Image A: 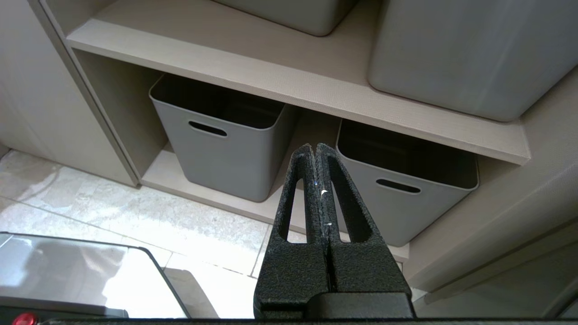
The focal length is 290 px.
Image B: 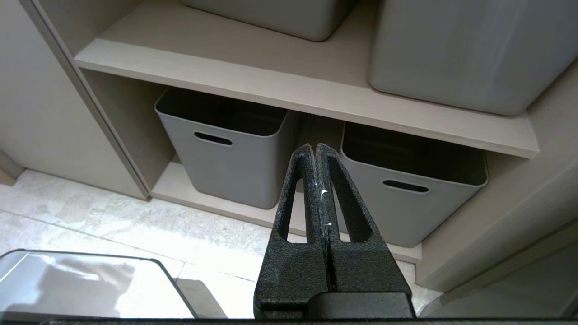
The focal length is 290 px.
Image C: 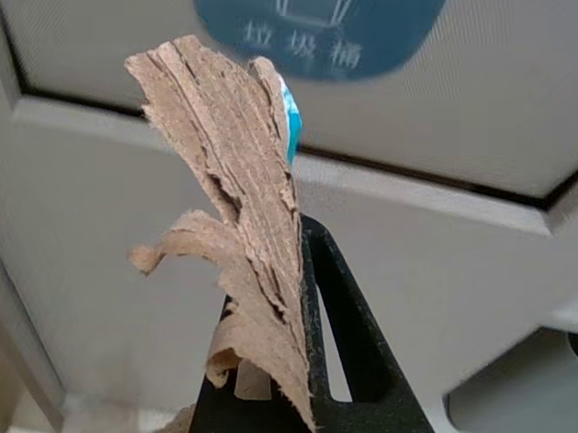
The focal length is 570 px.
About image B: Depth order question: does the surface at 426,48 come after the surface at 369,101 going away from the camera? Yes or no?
No.

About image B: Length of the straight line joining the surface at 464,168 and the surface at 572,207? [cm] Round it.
21 centimeters.

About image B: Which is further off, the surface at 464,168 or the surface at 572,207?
The surface at 464,168.

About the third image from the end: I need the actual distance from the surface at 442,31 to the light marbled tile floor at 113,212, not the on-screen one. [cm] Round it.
83 centimeters.

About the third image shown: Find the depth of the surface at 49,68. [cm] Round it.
28 centimeters.

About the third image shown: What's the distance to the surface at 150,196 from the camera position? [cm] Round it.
34 centimeters.

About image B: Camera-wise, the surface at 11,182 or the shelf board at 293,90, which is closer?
The shelf board at 293,90.

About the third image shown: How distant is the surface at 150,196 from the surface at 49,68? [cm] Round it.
10 centimeters.

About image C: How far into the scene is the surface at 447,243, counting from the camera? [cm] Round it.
35 centimeters.

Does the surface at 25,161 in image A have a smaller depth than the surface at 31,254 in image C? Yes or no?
No.

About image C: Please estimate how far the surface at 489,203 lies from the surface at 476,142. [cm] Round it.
5 centimeters.

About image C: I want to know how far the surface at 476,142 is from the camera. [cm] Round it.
29 centimeters.

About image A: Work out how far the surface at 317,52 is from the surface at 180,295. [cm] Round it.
60 centimeters.

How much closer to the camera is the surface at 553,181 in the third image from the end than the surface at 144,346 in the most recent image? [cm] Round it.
20 centimeters.

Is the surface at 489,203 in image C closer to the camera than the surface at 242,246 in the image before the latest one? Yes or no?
Yes.

